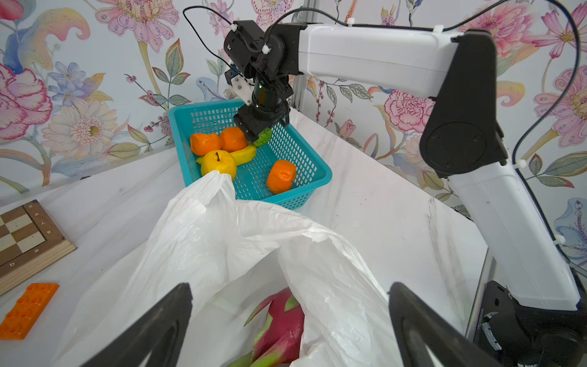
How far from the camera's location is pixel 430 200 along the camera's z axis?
55.2 cm

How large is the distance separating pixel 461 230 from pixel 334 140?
405 millimetres

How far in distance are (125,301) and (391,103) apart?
2.292 ft

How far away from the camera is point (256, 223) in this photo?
224 millimetres

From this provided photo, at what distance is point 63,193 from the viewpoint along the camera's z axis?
1.379 feet

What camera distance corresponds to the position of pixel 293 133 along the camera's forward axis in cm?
48.8

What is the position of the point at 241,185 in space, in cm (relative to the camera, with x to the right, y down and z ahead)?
(-11.7, 1.5, 49.7)

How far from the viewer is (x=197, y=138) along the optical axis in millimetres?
493

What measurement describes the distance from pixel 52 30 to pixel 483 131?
65.6cm

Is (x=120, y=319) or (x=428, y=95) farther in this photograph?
(x=428, y=95)

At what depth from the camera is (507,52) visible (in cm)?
42.2

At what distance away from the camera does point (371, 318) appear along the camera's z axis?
19.7 centimetres

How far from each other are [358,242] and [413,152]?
36.2 centimetres

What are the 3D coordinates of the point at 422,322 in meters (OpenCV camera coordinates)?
(0.046, 0.047, 0.072)

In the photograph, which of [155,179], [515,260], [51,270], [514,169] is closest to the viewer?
[514,169]

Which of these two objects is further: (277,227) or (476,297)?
(476,297)

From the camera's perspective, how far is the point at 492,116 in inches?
7.62

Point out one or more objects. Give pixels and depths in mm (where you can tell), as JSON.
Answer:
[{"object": "thin translucent white plastic bag", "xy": [222, 247]}, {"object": "white marble-look table", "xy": [380, 206], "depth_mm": 512}, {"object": "pink-red dragon fruit", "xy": [281, 320], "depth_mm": 258}, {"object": "teal mesh plastic basket", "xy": [295, 200]}]
